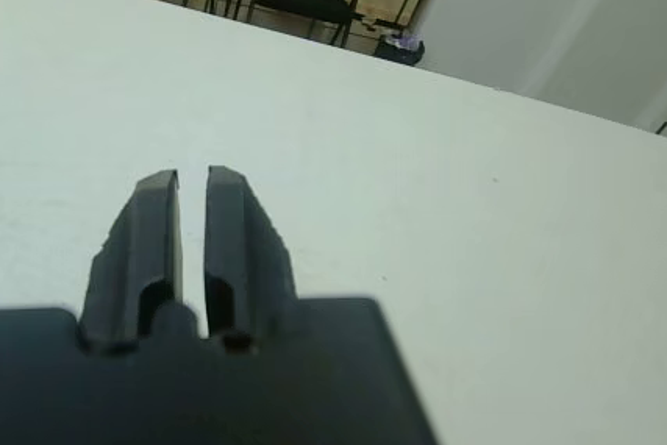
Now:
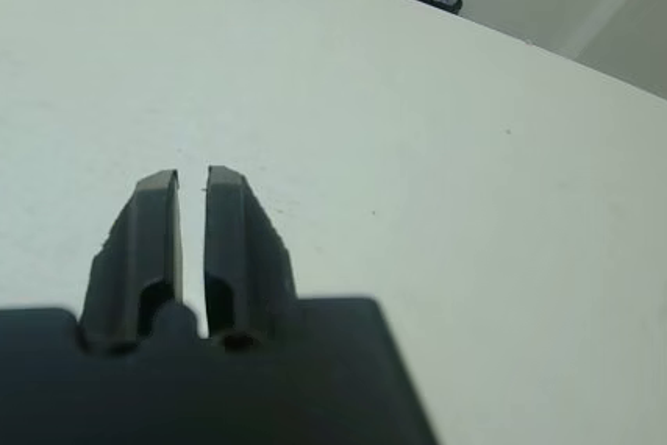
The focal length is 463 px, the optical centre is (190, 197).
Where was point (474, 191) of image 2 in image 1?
[472, 244]
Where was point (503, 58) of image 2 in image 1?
[476, 106]
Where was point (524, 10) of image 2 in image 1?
[484, 49]
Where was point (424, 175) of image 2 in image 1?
[422, 233]
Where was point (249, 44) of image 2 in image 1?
[238, 120]
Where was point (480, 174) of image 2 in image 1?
[475, 225]
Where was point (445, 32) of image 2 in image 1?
[418, 87]
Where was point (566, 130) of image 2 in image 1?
[547, 171]
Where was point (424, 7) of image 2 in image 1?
[394, 65]
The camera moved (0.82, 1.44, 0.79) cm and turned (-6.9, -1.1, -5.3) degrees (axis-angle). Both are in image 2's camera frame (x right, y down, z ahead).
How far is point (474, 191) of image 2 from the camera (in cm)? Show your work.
Match in image 1: (472, 244)
Lens distortion: small
With the camera's turn undone = (472, 244) rotated by (6.9, 1.1, 5.3) degrees = (479, 215)
Shift in y = 215 - 191 = 24 px
Pixels from centre = 215 - 197 = 18 px
Depth = (focal length * move down - pixels from centre * move ahead) / shift = (463 * 1.44 - 18 * 0.79) / 24 = (666.72 - 14.22) / 24 = 652.5 / 24 = 27.2 cm
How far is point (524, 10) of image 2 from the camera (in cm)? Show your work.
Match in image 1: (484, 49)
Lens distortion: small
With the camera's turn undone = (484, 49) rotated by (6.9, 1.1, 5.3) degrees = (526, 13)
Shift in y = 13 - 10 = 3 px, too small to triangulate
Estimated depth: about 196.6 cm
